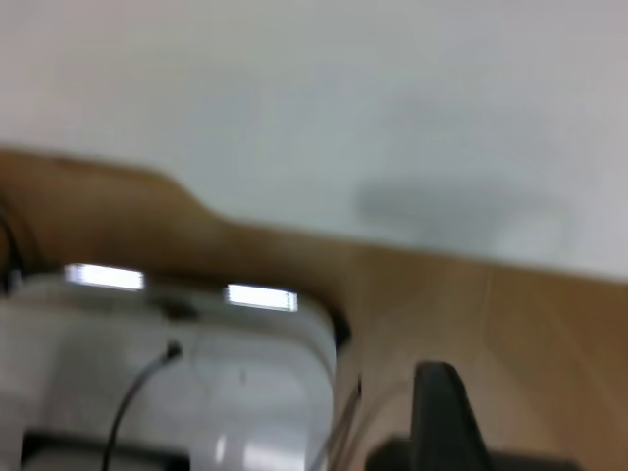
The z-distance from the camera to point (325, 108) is 0.405 metres.
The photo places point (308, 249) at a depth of 0.415 metres.
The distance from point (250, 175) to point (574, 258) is 0.227 metres.
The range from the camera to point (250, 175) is 0.412 metres.
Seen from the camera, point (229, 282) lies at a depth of 0.419 metres.
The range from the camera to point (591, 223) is 0.404 metres.
